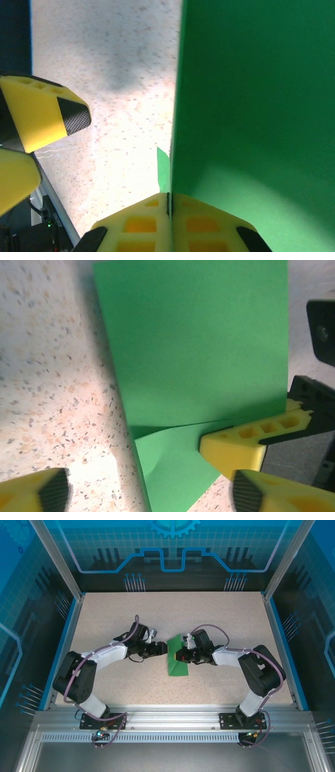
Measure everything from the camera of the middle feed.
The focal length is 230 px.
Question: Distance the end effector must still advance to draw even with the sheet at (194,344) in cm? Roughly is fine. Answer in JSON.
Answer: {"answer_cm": 6}

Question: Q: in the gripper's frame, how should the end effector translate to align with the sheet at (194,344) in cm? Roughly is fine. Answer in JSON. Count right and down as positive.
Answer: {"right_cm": 2, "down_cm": -4}

